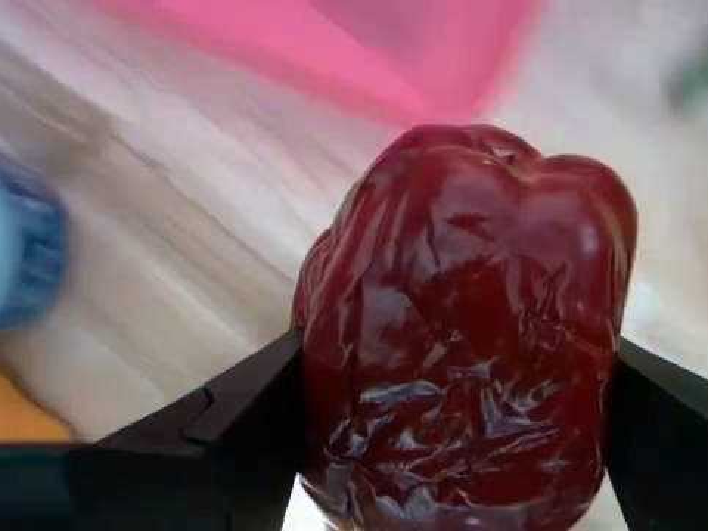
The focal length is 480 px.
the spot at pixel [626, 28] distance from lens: 19 cm
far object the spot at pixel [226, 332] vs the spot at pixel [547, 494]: the spot at pixel [226, 332]
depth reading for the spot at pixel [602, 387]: 8 cm
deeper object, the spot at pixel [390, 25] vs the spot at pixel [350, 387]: the spot at pixel [390, 25]
